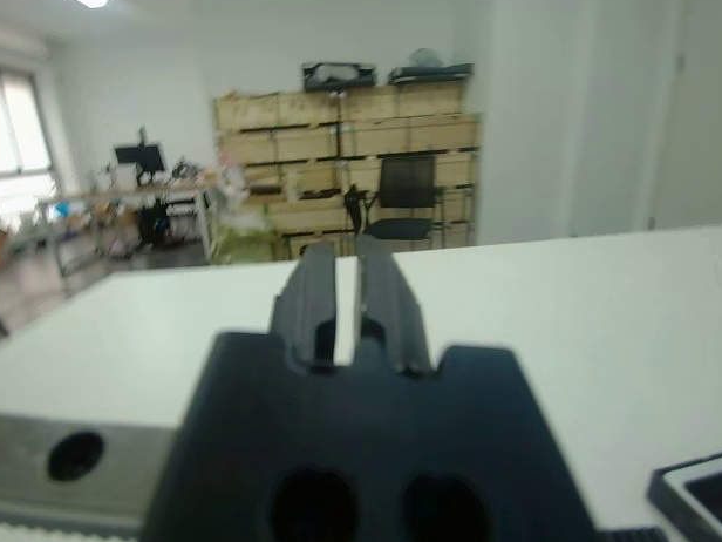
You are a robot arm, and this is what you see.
Query: Depth reading at the spot at pixel column 226, row 503? (in centimeters) Answer in a sentence.
Result: By my estimate, the spot at pixel column 226, row 503 is 4.0 centimetres from the camera.
Query: Now determine: the spot at pixel column 442, row 258 or the spot at pixel column 266, row 466, which is farther from the camera? Answer in a sentence.
Result: Out of the spot at pixel column 442, row 258 and the spot at pixel column 266, row 466, the one further from the camera is the spot at pixel column 442, row 258.
Query: Please determine how far apart the spot at pixel column 266, row 466 and the spot at pixel column 393, row 161 are. (in centimeters) Answer in a sentence.
Result: The spot at pixel column 266, row 466 and the spot at pixel column 393, row 161 sit about 275.9 centimetres from each other.
Query: Between the spot at pixel column 409, row 157 and the spot at pixel column 615, row 261, how far is it? (in centimeters) Answer in a sentence.
Result: The distance of the spot at pixel column 615, row 261 from the spot at pixel column 409, row 157 is about 221.6 centimetres.
Query: Could you estimate how far the spot at pixel column 393, row 161 is from the camera? (in centimeters) Answer in a sentence.
Result: The spot at pixel column 393, row 161 is at a depth of 265.3 centimetres.
Query: What's the depth to the spot at pixel column 409, row 157? (in centimeters) Answer in a sentence.
Result: In camera coordinates, the spot at pixel column 409, row 157 has a depth of 263.0 centimetres.
Query: How far away does the spot at pixel column 455, row 26 sit from the point where this was shot? (in centimeters) Answer in a sentence.
Result: The camera sees the spot at pixel column 455, row 26 at a depth of 278.5 centimetres.
